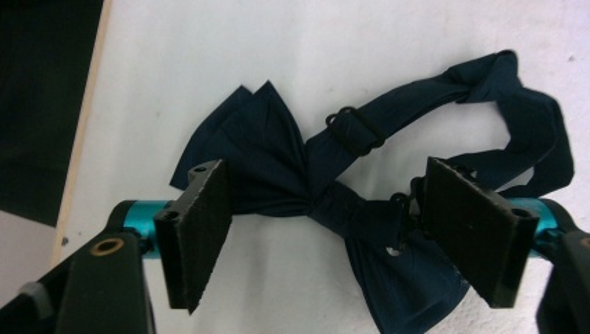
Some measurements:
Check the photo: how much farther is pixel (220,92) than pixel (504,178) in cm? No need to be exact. Pixel (220,92) is 3 cm farther back.
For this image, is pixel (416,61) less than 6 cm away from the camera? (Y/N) N
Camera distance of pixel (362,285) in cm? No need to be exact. Pixel (362,285) sits about 10 cm away.
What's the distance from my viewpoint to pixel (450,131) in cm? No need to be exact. That's 13 cm.
